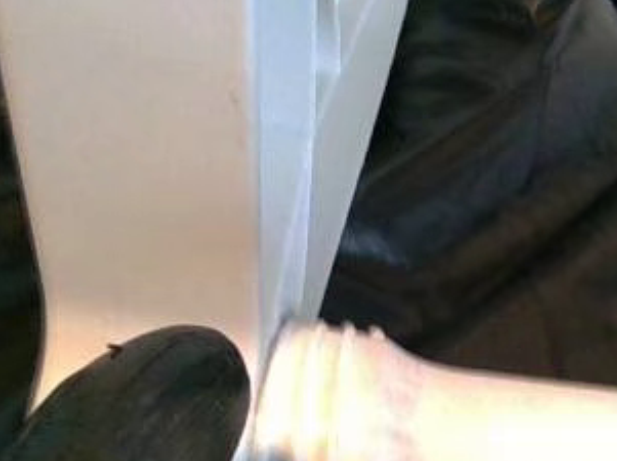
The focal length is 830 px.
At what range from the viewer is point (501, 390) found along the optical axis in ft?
0.48

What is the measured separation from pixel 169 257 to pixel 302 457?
37mm

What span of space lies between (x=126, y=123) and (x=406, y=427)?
0.07 meters

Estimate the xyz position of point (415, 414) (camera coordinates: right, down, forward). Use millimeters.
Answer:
(18, 32, 139)

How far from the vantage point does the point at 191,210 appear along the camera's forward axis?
4.81 inches

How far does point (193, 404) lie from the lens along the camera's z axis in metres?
0.09

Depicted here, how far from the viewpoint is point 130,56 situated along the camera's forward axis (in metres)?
0.12

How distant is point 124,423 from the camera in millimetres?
75

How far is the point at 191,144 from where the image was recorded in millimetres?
119

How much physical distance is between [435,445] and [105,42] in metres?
0.08

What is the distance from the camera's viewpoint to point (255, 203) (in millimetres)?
123

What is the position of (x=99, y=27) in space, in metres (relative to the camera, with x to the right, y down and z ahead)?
(-0.026, -0.026, 0.113)

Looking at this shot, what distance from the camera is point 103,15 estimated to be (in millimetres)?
112

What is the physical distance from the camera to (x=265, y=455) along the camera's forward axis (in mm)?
129

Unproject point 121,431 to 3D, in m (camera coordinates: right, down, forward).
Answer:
(-0.016, 0.017, 0.074)
